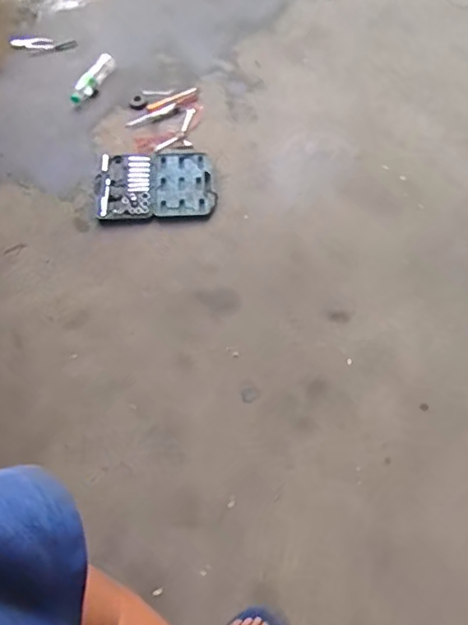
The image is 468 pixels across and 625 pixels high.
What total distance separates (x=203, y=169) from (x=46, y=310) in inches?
25.20

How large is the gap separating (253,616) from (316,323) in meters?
0.725

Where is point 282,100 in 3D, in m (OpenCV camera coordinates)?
(0.163, -0.711, 1.900)

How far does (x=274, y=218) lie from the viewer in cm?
166.8

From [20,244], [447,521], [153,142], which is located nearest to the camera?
[447,521]

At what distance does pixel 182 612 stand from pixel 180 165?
4.032 ft

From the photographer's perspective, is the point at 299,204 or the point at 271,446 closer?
the point at 271,446

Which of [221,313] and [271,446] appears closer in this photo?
[271,446]

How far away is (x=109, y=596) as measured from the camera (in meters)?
0.325

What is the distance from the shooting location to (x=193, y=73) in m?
1.920

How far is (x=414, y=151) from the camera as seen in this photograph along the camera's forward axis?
1.794m

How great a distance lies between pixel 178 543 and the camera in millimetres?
1284

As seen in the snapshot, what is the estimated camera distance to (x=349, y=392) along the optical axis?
1.436 meters

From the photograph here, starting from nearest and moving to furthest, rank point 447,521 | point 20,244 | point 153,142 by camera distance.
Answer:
point 447,521 < point 20,244 < point 153,142

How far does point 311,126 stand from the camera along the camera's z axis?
185.5cm

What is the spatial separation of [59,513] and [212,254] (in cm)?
135.7

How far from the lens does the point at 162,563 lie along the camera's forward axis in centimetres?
126.6

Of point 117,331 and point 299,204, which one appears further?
point 299,204

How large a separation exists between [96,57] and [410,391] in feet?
4.891

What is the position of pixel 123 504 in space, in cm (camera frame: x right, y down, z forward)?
(-26.1, 45.4, 130.9)

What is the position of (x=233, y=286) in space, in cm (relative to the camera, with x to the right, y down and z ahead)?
(-0.3, -7.2, 156.2)

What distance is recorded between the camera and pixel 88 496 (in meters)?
1.305

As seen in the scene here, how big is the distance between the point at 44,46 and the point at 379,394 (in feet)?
5.293
